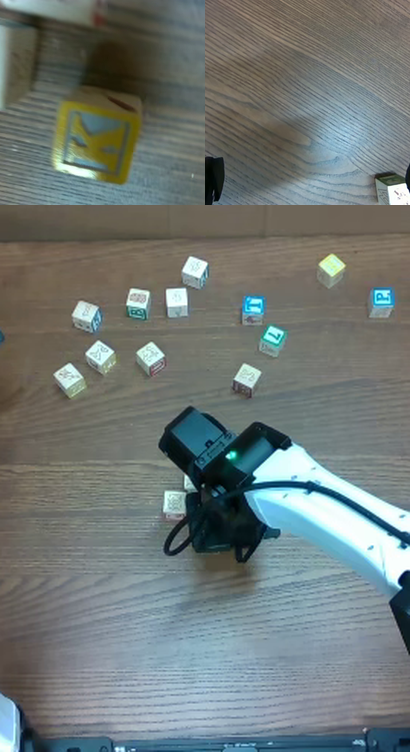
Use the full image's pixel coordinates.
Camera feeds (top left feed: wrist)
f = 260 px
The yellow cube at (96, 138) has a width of 1.2 inches.
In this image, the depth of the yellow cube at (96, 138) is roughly 3.8 inches.
